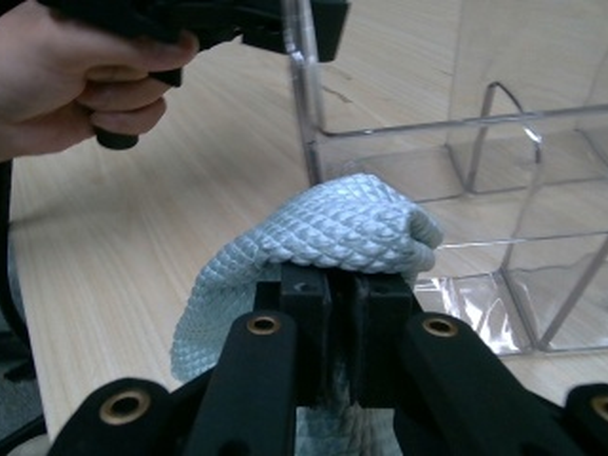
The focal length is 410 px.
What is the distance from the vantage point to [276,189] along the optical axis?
272 millimetres

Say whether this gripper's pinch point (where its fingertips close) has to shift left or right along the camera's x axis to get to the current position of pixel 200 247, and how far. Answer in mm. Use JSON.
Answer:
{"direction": "left", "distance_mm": 66}

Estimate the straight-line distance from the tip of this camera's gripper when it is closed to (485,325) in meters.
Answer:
0.115

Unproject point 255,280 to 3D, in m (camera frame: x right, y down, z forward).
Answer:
(-0.011, 0.012, 0.095)

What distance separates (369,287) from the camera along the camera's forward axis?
3.03 inches

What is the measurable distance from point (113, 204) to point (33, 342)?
0.106 metres

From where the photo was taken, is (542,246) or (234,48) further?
(234,48)

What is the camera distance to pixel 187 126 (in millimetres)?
341

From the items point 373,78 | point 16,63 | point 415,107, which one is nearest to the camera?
point 16,63

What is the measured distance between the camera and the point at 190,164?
0.996 feet

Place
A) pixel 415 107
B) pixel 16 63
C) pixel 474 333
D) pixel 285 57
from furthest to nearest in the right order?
1. pixel 285 57
2. pixel 415 107
3. pixel 16 63
4. pixel 474 333

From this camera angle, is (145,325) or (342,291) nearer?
(342,291)

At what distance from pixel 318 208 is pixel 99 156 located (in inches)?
11.64

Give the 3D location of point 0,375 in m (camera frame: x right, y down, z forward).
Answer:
(-0.714, 0.347, 0.935)

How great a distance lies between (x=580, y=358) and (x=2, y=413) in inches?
43.28

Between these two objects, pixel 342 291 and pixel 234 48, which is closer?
pixel 342 291

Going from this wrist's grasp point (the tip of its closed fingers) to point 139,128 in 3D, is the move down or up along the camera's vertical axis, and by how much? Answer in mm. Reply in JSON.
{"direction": "up", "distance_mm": 60}

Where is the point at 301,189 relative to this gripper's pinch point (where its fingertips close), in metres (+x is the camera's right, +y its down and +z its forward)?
(-0.006, -0.032, 0.156)

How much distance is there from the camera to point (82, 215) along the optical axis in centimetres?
28.0

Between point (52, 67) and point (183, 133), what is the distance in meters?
0.162

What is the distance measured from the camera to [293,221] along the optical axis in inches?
3.58

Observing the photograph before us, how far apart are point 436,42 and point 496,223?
0.739ft

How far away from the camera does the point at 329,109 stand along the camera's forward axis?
331 millimetres

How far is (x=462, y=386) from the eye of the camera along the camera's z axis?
2.19 inches

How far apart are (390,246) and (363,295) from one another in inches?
0.52

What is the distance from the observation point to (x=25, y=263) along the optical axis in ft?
0.836

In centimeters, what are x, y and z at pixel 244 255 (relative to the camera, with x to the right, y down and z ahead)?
(-1.4, 0.6, 9.3)
